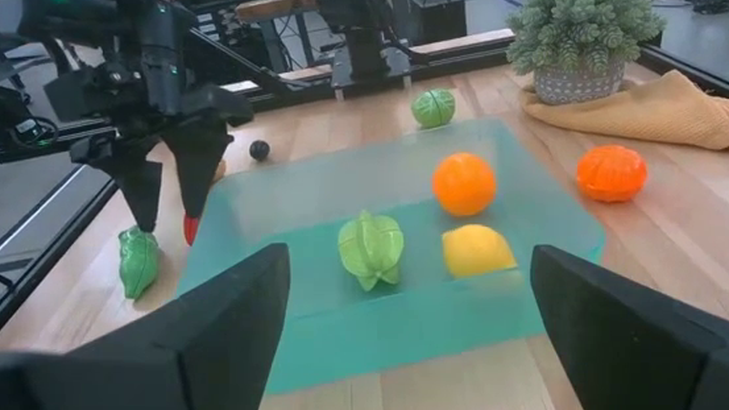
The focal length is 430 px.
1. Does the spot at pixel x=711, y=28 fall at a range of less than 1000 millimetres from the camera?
no
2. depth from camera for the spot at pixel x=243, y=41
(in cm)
It's roughly 190.0 centimetres from the lens.
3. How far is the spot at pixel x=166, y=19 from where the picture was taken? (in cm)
It's roughly 37.6 centimetres from the lens.
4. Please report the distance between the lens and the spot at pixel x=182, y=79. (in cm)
Maybe 37.6 centimetres.
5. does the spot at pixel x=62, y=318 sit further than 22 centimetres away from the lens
yes
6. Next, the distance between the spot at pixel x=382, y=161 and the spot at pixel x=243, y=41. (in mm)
1756 millimetres
